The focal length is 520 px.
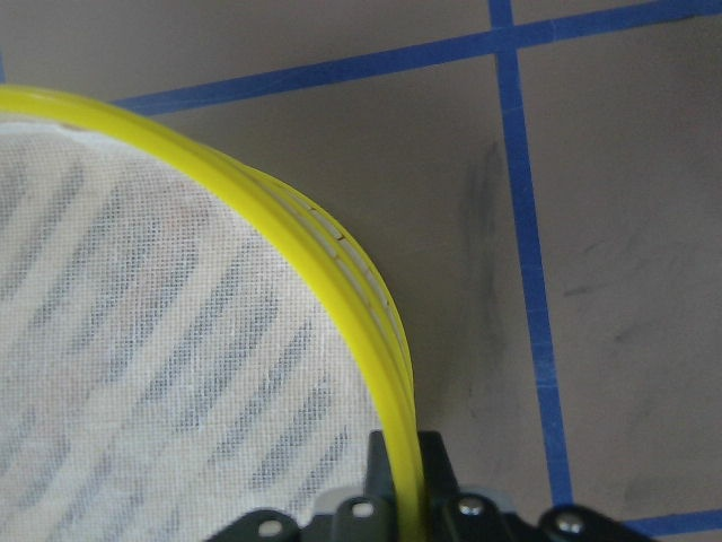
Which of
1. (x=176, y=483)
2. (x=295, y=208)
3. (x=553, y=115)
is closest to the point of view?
(x=295, y=208)

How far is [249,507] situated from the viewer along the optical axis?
6.20 inches

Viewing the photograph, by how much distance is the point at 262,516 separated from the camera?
0.349ft

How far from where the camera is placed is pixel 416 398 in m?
0.25

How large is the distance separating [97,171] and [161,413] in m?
0.07

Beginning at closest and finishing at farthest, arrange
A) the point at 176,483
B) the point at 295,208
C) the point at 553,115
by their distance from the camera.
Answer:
1. the point at 295,208
2. the point at 176,483
3. the point at 553,115

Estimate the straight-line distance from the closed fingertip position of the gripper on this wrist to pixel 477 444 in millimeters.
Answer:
105

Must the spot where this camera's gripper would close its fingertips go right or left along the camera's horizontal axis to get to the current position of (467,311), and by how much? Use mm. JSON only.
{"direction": "right", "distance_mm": 36}

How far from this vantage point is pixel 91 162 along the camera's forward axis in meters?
0.15

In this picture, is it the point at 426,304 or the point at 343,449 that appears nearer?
the point at 343,449

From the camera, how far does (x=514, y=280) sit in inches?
9.58

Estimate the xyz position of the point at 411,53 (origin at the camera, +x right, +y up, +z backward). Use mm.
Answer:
(20, 97, -236)

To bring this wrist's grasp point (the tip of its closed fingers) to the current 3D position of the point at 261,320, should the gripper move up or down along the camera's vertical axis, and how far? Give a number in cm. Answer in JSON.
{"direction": "up", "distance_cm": 4.5}

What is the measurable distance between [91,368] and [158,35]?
0.16m

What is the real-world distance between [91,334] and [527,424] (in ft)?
0.63

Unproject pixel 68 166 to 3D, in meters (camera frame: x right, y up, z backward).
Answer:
(-0.086, 0.029, -0.149)

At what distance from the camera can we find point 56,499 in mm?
161

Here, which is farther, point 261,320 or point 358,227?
point 358,227

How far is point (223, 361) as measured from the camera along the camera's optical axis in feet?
0.51

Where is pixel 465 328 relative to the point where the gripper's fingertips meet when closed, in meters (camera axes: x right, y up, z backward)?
(0.035, 0.031, -0.087)

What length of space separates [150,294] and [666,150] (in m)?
0.22

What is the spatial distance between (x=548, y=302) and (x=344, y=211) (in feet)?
0.34

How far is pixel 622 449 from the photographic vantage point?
0.814 feet

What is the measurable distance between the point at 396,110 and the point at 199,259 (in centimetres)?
12.9

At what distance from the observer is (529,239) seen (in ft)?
0.79

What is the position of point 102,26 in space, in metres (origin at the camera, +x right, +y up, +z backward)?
(-0.125, 0.113, -0.243)

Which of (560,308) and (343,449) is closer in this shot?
(343,449)
